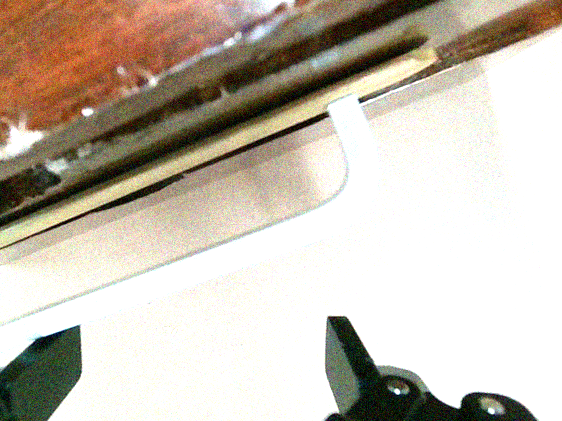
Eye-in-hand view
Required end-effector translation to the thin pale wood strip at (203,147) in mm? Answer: That's 4 mm right, 75 mm up and 50 mm back.
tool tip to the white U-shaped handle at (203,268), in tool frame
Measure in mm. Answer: 4 mm right, 42 mm up and 46 mm back, relative to the hand.
